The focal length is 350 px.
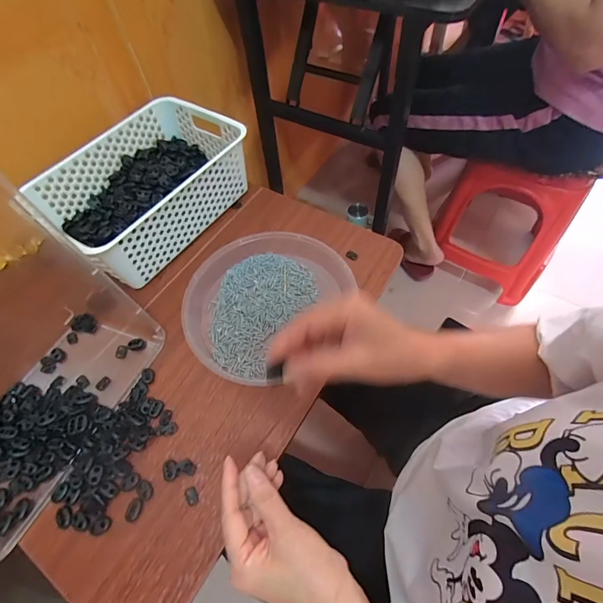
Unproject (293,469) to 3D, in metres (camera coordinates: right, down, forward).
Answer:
(-0.011, 0.236, 0.489)

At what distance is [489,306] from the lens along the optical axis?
3.634 feet

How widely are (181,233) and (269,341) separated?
0.746 ft

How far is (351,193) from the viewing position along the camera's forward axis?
146.2 cm

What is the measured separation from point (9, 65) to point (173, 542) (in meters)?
0.67

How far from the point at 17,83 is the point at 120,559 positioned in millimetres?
657

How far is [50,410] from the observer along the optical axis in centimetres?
43.3

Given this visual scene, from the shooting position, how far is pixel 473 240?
50.47 inches

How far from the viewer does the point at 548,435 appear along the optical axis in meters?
0.25

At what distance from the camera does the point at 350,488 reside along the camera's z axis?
498mm

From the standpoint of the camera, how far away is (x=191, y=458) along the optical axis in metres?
0.41

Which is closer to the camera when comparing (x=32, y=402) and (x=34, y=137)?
(x=32, y=402)

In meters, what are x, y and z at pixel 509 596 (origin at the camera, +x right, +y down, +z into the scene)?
(0.128, 0.181, 0.214)

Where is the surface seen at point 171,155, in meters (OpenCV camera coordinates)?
(-0.231, -0.259, 0.619)

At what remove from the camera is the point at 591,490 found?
0.20m

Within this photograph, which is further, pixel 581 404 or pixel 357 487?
pixel 357 487

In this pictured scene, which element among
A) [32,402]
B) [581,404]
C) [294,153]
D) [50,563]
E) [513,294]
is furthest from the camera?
[294,153]

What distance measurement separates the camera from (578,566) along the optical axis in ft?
0.60

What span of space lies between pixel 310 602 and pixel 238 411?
221 millimetres

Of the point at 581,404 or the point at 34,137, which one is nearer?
the point at 581,404

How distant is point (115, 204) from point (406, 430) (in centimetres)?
61.1

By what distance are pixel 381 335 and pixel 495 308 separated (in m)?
1.00

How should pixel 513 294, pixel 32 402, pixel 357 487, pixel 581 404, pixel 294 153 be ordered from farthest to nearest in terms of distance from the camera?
pixel 294 153
pixel 513 294
pixel 357 487
pixel 32 402
pixel 581 404
